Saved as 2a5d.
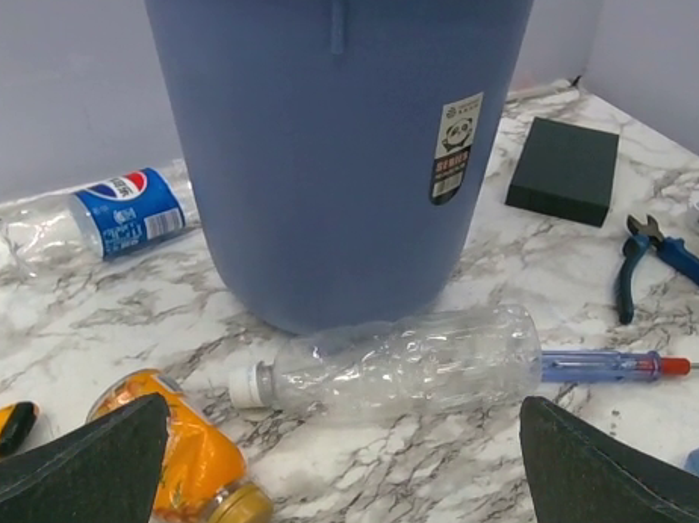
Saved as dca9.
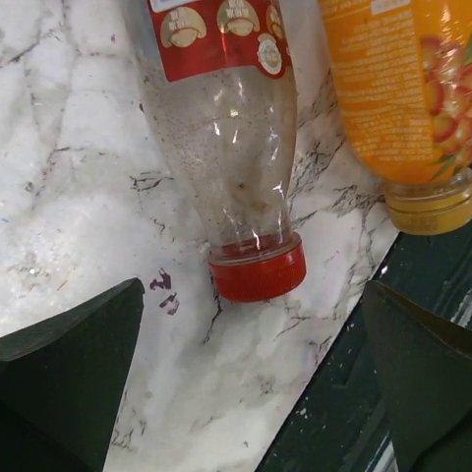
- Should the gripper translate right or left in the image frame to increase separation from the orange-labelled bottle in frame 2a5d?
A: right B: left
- A
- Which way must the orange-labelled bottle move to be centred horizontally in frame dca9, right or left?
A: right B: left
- B
